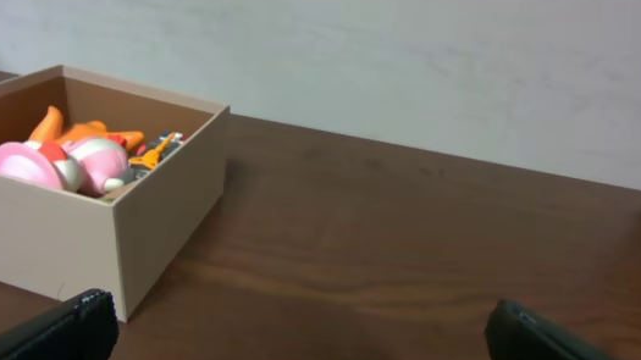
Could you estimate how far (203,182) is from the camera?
35.5cm

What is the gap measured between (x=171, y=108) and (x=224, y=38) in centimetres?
22.4

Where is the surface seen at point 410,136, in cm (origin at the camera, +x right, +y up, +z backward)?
(14.0, 6.9, -62.9)

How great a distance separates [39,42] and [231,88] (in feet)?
0.991

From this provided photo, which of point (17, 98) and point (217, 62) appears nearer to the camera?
point (17, 98)

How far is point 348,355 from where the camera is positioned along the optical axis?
282 mm

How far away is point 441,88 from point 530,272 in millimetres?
291

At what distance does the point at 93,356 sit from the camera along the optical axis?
86 millimetres

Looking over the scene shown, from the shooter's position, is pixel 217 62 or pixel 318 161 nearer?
pixel 318 161

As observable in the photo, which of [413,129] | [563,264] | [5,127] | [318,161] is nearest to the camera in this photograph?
[5,127]

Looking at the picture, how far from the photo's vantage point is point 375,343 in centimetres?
29.6

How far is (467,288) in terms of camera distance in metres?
0.369

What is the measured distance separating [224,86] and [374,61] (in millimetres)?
227

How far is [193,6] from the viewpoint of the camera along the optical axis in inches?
21.43

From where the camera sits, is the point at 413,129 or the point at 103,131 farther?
the point at 413,129

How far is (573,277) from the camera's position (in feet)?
1.372

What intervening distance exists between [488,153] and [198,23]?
1.581 ft

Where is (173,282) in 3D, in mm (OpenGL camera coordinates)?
(-116, -81, -307)

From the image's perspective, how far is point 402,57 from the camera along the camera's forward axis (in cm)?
56.9

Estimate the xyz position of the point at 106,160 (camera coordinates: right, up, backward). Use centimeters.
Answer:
(-17.2, 1.6, -30.8)

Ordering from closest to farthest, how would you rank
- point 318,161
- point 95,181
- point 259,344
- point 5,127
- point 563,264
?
point 259,344, point 95,181, point 5,127, point 563,264, point 318,161

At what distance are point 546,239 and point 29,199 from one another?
1.649 ft

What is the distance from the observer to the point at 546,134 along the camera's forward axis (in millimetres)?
618
